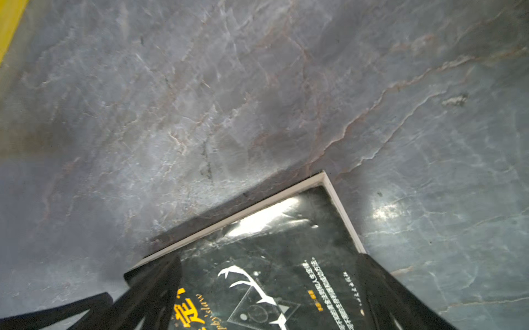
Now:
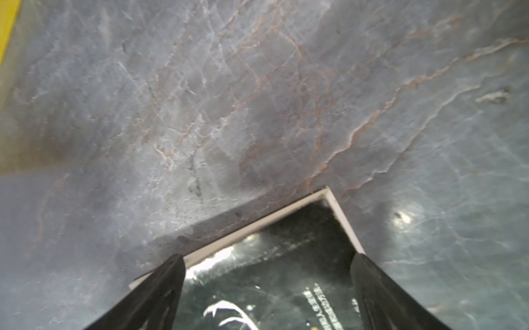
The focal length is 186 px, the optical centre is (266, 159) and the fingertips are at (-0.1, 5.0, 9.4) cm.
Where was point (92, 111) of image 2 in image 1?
[107, 98]
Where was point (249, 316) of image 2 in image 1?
[255, 280]
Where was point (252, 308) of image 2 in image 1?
[258, 274]
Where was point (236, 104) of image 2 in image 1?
[247, 97]
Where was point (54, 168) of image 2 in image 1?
[64, 151]
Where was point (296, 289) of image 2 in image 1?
[296, 260]
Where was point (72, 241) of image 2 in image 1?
[80, 222]
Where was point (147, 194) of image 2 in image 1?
[160, 177]
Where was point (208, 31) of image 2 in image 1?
[224, 32]
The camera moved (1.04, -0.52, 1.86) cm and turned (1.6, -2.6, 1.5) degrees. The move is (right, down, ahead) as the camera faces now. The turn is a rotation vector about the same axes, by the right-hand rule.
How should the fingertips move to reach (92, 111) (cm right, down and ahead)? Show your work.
Same point in image 1: (107, 98)
Lens distortion: small
With the camera's turn undone = (107, 98) rotated by (-1.6, 2.6, -1.5) degrees = (121, 110)
Parallax in x = 121 − 92 = 29 px
Pixels from centre = 121 − 266 = -145 px
Depth = (focal length × move right − pixels from centre × move ahead) ÷ parallax = (186 × 1.04 − (-145) × 1.86) ÷ 29 = (193.44 − (-269.7)) ÷ 29 = 463.14 ÷ 29 = 16.0 cm
Right of the camera ≈ -15.0 cm
Down from the camera ≈ -3.9 cm
Offset = (right, down, depth) − fingertips = (-15.0, -3.9, 16.0) − (-0.1, 5.0, 9.4) = (-14.9, -8.9, 6.6) cm
Between the fingers? no
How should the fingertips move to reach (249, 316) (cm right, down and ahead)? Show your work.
Same point in image 1: (255, 280)
Lens distortion: small
With the camera's turn undone = (255, 280) rotated by (-1.6, 2.6, -1.5) degrees = (267, 288)
Parallax in y = 288 − 316 = -28 px
Pixels from centre = 288 − 159 = 129 px
Depth = (focal length × move down − pixels from centre × move ahead) ÷ parallax = (186 × (-0.52) − 129 × 1.86) ÷ (-28) = (-96.72 − 239.94) ÷ (-28) = -336.66 ÷ (-28) = 12.0 cm
Right of the camera ≈ -1.1 cm
Down from the camera ≈ 9.5 cm
Offset = (right, down, depth) − fingertips = (-1.1, 9.5, 12.0) − (-0.1, 5.0, 9.4) = (-1.0, 4.5, 2.6) cm
Between the fingers? no
